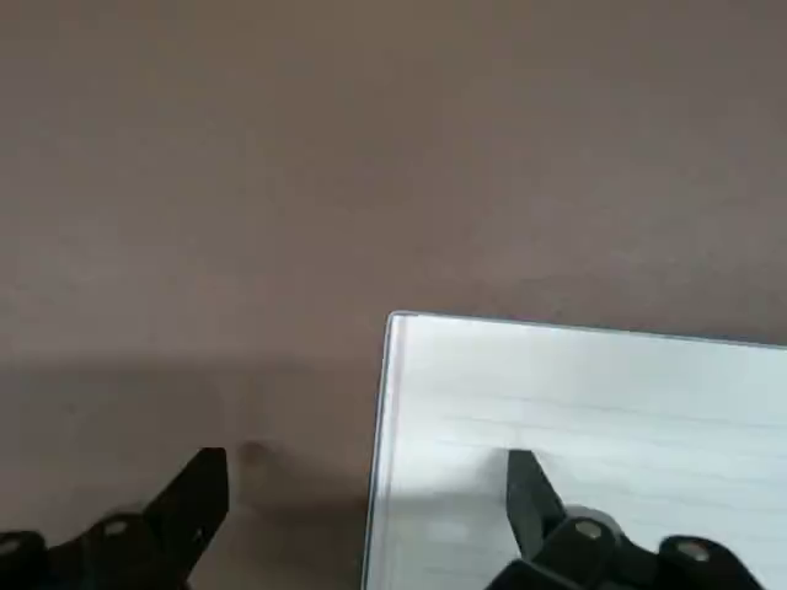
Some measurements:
- With depth held fixed, what translation aligns the gripper with the notebook at [654, 430]? Measure in m. Format: JSON Count right and up as positive.
- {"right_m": 0.088, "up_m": 0.012}
